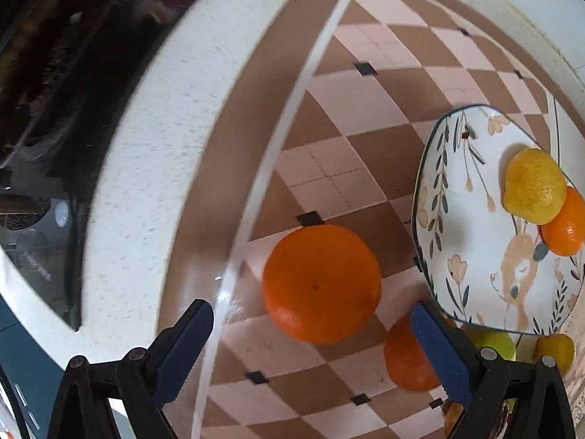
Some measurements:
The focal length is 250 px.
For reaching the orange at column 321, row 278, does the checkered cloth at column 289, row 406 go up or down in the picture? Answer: up
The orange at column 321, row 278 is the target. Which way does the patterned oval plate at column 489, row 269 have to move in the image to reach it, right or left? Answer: left
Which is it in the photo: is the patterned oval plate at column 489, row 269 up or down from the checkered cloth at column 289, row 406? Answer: up
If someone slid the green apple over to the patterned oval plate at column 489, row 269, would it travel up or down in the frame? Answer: up
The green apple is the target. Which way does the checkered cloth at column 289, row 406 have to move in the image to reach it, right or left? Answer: right
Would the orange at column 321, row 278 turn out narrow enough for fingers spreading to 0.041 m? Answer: No
